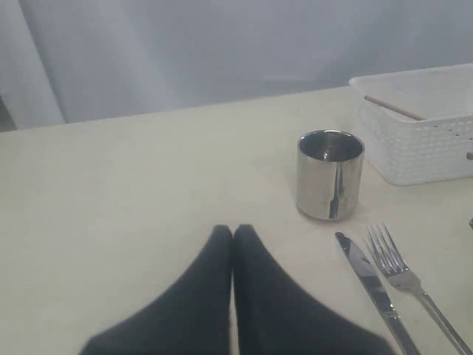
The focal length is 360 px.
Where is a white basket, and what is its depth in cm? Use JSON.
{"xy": [429, 140], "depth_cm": 39.6}
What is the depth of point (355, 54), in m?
0.76
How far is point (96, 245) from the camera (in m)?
0.40
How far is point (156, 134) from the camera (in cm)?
61.4
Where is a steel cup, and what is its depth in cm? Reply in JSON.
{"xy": [330, 174], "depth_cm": 36.1}
